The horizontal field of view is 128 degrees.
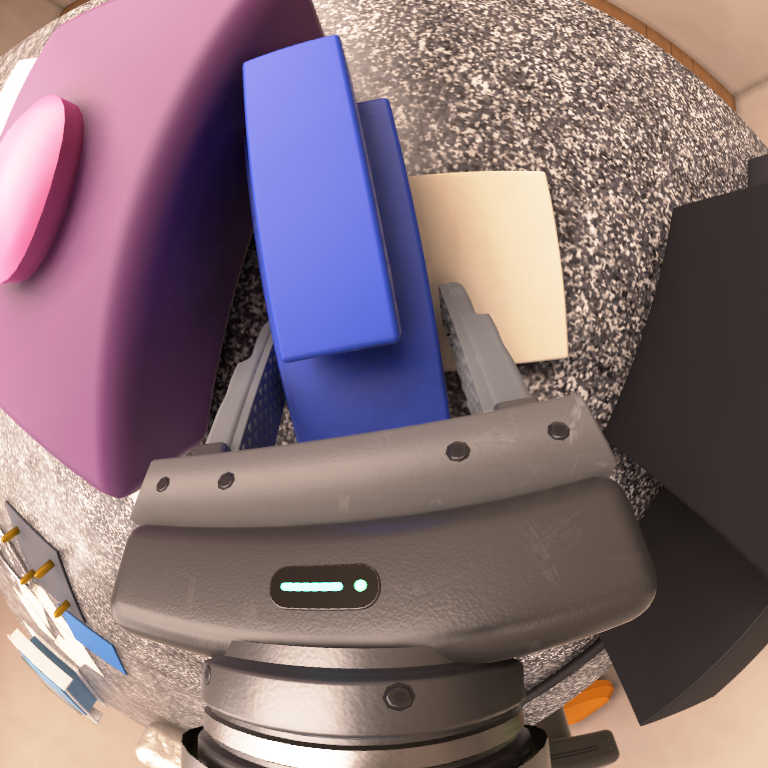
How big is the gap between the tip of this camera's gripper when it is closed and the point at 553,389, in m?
0.113

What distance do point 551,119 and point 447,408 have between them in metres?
0.180

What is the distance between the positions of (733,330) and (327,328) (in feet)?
0.559

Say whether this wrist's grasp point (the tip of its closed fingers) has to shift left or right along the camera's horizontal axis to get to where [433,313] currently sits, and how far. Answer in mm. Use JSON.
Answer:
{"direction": "right", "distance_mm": 26}

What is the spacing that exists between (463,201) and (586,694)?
52.20 inches

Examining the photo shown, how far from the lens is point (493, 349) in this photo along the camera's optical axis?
102mm

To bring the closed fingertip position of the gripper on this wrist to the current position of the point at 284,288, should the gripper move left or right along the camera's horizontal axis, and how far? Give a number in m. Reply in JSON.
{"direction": "left", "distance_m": 0.018}

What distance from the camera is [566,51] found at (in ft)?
0.407

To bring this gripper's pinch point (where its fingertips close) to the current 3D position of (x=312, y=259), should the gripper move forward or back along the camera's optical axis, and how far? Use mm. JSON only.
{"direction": "back", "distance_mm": 64}

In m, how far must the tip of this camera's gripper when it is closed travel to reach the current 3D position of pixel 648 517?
0.244

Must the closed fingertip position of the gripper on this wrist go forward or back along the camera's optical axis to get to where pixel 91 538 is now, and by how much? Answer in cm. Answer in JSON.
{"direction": "forward", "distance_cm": 8.7}

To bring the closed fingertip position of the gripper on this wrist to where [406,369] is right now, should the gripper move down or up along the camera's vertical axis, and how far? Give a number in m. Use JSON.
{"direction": "down", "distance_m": 0.024}

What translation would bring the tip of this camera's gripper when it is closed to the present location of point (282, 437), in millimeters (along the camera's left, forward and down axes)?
(50, 42, 61)

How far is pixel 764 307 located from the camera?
7.5 cm

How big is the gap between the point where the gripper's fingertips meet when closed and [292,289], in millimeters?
64

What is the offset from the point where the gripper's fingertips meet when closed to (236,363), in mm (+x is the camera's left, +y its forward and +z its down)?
(76, 33, 18)

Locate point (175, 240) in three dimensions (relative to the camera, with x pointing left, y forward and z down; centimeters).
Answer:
(7.6, 10.1, -5.2)

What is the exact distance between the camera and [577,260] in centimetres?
16.0

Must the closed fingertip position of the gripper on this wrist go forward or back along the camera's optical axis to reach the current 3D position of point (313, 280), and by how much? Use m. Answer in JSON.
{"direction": "back", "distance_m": 0.062}

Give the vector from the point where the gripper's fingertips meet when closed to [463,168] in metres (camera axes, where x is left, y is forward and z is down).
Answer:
(-0.051, 0.002, -0.084)
